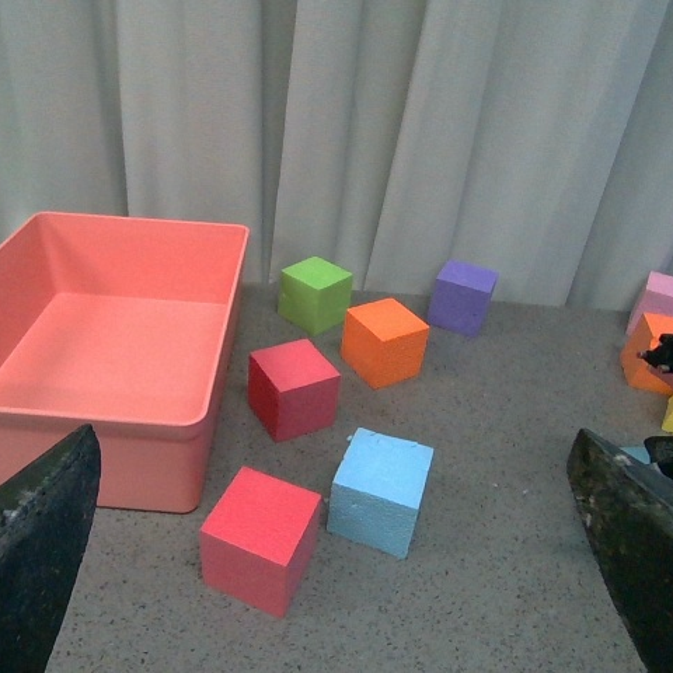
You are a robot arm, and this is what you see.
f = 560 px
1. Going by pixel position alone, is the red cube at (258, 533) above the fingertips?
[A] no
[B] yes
A
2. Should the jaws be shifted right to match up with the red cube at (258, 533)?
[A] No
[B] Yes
A
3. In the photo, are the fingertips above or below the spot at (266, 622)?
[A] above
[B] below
A
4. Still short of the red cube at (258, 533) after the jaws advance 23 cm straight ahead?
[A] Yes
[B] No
B
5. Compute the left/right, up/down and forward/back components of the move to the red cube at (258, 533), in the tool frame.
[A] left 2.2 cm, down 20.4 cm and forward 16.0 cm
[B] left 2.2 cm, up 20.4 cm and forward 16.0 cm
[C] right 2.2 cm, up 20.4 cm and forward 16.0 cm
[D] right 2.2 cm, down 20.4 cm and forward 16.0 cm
A
